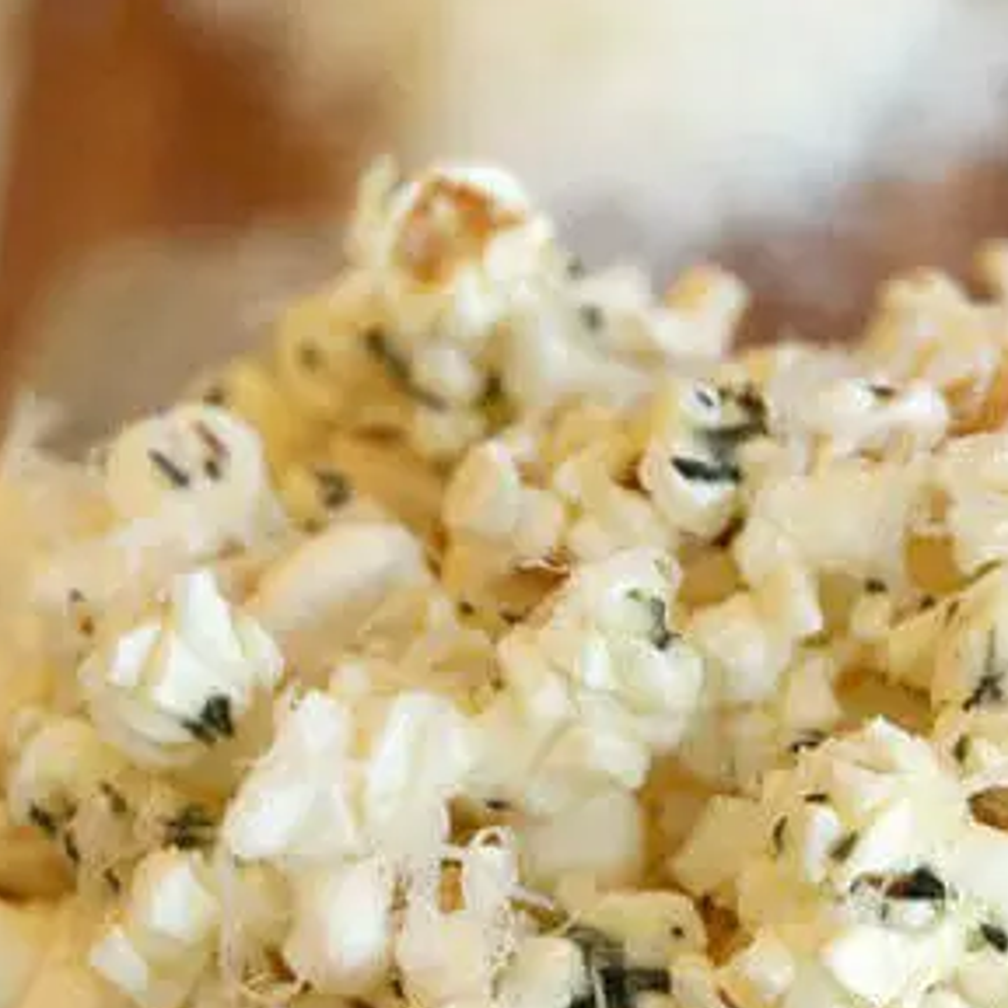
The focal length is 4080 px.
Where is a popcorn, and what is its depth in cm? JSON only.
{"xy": [180, 677], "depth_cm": 43.0}
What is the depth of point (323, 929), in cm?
41.2
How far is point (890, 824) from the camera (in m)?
0.40
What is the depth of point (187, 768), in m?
0.44
